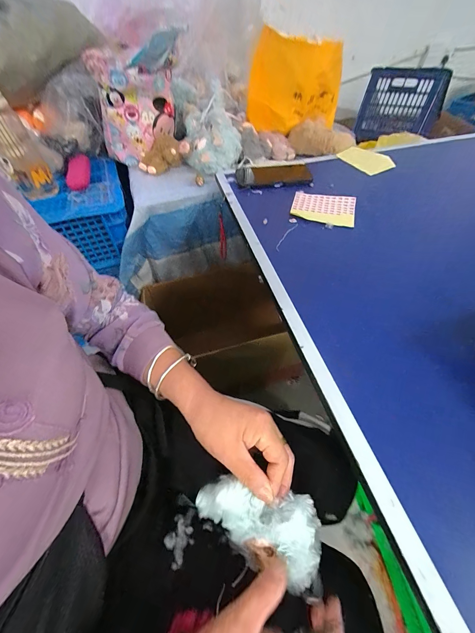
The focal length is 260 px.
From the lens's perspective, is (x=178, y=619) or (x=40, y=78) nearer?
(x=178, y=619)

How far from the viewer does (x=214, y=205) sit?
0.64 m

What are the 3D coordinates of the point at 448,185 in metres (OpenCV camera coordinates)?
(0.517, -0.321, 0.646)

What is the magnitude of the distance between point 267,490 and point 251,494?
0.02 metres

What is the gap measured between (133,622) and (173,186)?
72.8cm

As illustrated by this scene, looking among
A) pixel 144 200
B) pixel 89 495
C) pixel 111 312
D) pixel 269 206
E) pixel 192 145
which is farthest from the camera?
pixel 192 145

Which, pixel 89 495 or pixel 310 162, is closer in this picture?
pixel 89 495

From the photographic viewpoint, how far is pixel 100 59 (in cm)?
56.7

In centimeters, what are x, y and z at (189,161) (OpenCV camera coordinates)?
(-12.3, -39.8, 67.8)

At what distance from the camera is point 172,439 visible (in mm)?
367

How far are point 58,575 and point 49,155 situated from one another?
0.83 m

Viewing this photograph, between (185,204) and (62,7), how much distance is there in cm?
54.5

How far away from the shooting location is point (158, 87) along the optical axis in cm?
61.5

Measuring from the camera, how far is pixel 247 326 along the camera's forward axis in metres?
0.94

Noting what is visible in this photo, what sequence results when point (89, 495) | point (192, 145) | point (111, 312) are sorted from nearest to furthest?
point (89, 495) → point (111, 312) → point (192, 145)

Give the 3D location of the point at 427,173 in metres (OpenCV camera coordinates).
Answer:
(0.473, -0.357, 0.657)

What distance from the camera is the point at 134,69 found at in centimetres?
55.7

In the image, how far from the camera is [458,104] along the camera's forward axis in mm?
1614

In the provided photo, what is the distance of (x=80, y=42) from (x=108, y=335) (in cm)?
76.1

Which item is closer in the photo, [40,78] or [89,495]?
[89,495]

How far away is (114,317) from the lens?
36.1cm

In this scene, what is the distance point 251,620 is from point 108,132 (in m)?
0.89

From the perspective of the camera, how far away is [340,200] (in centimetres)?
53.1
